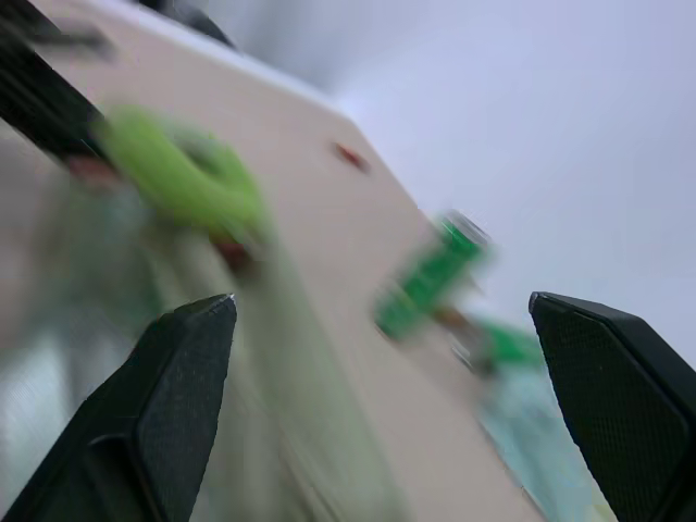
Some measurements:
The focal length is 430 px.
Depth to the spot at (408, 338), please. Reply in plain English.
The z-distance from the camera to the spot at (408, 338) is 46.2 cm.
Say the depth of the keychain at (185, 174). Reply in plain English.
The estimated depth of the keychain at (185, 174) from the camera is 18.6 cm.
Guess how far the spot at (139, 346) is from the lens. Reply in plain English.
From the viewpoint of this photo, the spot at (139, 346) is 7.2 cm away.
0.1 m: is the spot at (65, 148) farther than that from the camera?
yes
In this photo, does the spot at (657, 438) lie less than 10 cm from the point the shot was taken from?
yes
